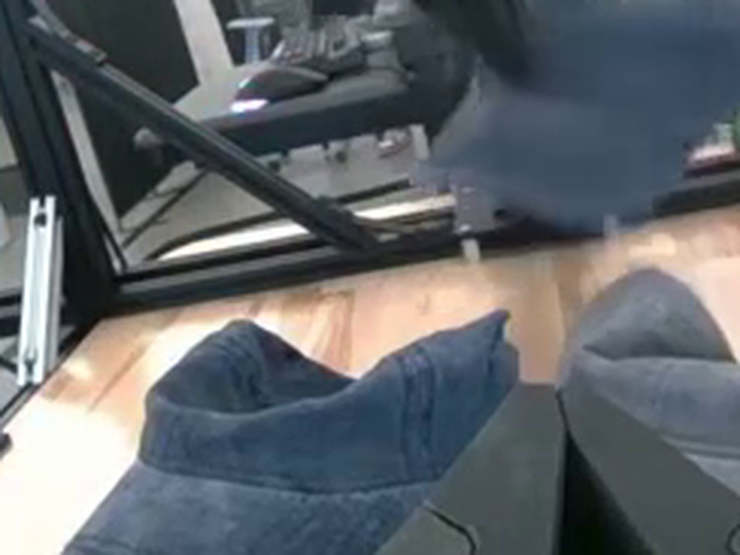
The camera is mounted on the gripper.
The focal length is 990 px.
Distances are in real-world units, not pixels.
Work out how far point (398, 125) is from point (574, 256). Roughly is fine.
About 59 centimeters.
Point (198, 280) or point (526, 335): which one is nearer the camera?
Point (526, 335).
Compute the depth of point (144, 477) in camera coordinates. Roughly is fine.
About 37 centimeters.
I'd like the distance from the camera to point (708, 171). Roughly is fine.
About 78 centimeters.
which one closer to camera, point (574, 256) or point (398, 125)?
Point (574, 256).
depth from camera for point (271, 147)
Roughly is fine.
About 130 centimeters.
